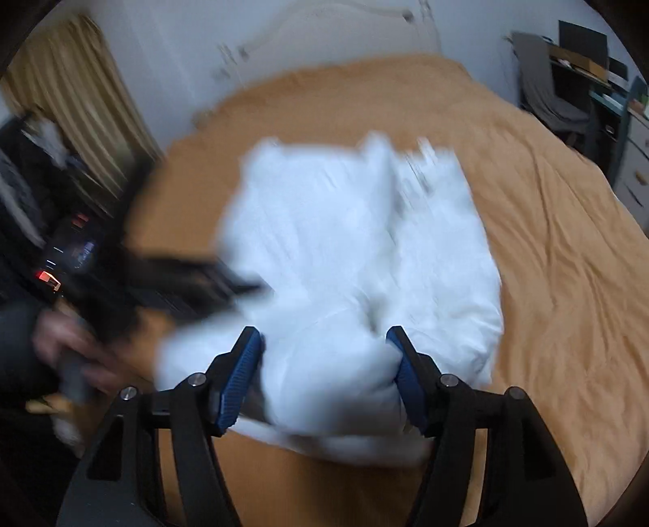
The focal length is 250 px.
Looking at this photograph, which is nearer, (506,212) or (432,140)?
(506,212)

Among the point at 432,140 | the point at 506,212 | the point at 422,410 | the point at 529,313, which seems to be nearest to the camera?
the point at 422,410

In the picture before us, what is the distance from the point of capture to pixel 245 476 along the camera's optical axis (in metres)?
0.206

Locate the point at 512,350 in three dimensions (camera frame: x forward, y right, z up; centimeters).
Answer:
(21.8, 22.6, -9.5)

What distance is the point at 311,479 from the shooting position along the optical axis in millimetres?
191

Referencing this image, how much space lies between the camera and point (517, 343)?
0.725 feet

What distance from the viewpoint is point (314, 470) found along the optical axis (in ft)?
0.650

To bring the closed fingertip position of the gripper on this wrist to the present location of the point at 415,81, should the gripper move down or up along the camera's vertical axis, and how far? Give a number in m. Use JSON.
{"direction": "up", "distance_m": 0.963}

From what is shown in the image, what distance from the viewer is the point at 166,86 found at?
4.057 feet

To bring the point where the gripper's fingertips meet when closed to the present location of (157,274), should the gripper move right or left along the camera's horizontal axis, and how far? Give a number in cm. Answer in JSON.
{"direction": "left", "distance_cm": 13.0}

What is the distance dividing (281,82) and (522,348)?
1714 mm

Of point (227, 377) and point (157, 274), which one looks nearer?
point (227, 377)

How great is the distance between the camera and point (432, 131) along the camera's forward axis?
57.4cm

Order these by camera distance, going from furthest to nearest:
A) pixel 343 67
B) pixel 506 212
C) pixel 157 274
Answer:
pixel 343 67 > pixel 506 212 > pixel 157 274

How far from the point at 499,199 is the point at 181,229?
718 millimetres

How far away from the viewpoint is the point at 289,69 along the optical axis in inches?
53.07

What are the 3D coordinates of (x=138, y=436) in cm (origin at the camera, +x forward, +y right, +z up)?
(4.8, -5.7, -5.2)

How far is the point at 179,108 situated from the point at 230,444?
7.165 feet

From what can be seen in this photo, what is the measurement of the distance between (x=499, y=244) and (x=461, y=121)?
536mm

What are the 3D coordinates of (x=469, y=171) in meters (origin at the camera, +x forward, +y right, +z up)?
(0.418, 0.308, 0.202)

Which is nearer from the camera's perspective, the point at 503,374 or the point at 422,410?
the point at 422,410

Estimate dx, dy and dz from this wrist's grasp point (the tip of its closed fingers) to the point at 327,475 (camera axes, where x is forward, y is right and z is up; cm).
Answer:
(6.3, 0.6, -17.6)

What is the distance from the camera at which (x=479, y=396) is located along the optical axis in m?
0.070

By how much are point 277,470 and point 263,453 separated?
0.087 ft

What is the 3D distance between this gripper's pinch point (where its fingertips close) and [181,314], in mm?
129

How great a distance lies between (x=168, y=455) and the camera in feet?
0.768

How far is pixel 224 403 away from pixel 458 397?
0.266 ft
